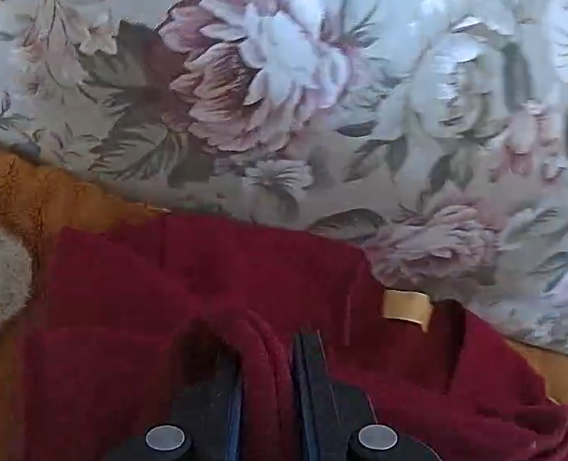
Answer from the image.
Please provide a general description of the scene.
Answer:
A dark red garment with a small tan label lies on an orange-brown textile, in front of a pale surface printed with flowers. The two dark jaws of a gripper, each bearing a round grey disc, are positioned at a fold of the garment.
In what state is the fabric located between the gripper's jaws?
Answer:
The fabric is bunched up into a raised fold between the jaws.
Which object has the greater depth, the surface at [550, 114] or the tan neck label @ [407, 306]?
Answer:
the tan neck label @ [407, 306]
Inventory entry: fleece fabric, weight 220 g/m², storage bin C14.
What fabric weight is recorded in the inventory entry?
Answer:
220 g/m²
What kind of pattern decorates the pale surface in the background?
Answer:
The pale background surface is decorated with a floral pattern of large blossoms and leaves.
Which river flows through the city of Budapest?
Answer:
The Danube
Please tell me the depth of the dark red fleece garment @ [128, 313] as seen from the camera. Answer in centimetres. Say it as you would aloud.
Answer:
fifteen centimetres
